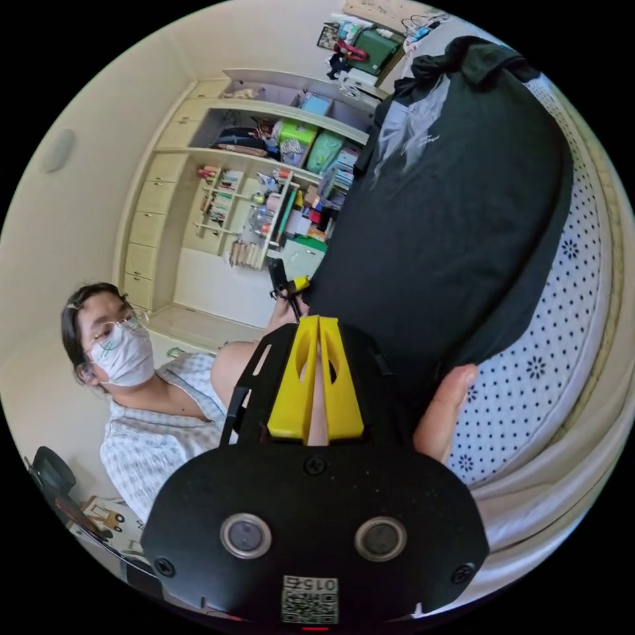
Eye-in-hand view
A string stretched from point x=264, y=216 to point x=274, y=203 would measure 0.2 m.
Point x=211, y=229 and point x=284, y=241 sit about 1.4 m from each other.
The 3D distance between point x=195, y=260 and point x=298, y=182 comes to 2.2 m.
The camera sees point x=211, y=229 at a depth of 2.6 m.
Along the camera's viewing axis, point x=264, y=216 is 2.2 m out.
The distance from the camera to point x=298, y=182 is 2.2 m.
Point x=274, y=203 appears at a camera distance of 2.2 m.
